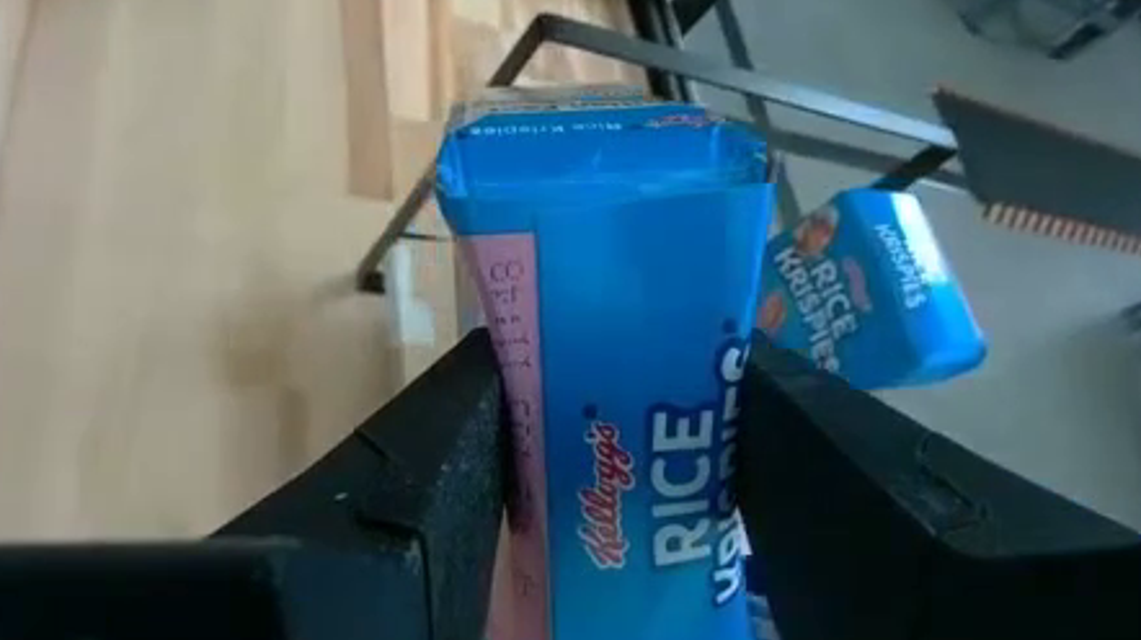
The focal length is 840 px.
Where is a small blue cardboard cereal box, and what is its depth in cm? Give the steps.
Location: (866, 310)
Endpoints: (813, 213), (896, 385)
Span in pixels = √((896 - 813)² + (385 - 213)²) = 191 px
Physical span ≈ 7.2 cm
Distance = focal length × physical span / span in pixels = 840 × 7.2 / 191 = 31.7 cm
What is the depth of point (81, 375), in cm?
30.9
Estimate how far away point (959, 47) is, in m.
2.899
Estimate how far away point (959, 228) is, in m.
2.321
